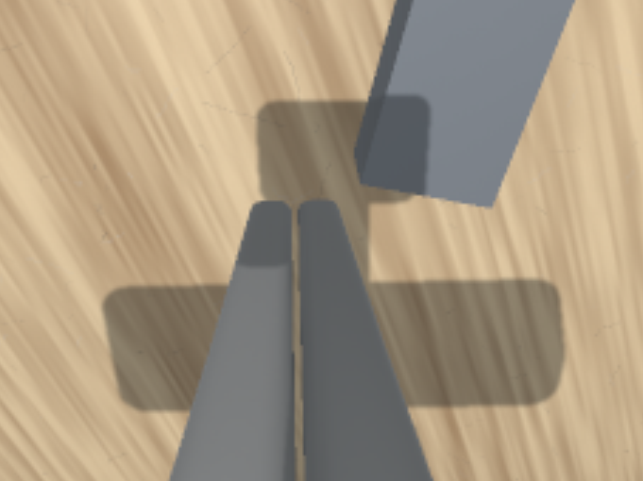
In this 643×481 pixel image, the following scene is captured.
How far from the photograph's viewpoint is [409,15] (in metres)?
0.17

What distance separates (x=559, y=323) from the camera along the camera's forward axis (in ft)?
0.84

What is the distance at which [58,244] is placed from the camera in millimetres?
228

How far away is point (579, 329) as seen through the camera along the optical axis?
0.26 m

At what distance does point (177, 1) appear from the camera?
185 mm

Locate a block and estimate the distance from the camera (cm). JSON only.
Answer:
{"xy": [477, 18], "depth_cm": 17.0}
